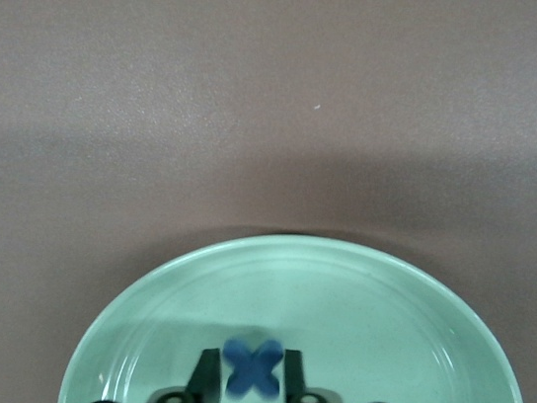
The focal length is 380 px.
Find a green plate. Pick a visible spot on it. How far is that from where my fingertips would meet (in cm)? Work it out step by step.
Where the fingertips would meet: pixel (250, 386), depth ≈ 16.4 cm
Green plate: pixel (382, 333), depth ≈ 17.2 cm
Forward = object depth - fingertip depth = 17.2 - 16.4 = 0.8 cm
Right of the fingertips ≈ 5.9 cm
Down from the fingertips ≈ -2.1 cm
Total distance = √(forward² + right² + down²) = √(0.8² + 5.9² + (-2.1)²) = 6.3 cm
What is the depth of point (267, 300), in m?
0.17
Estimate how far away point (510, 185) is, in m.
0.16
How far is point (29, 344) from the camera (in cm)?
18.7
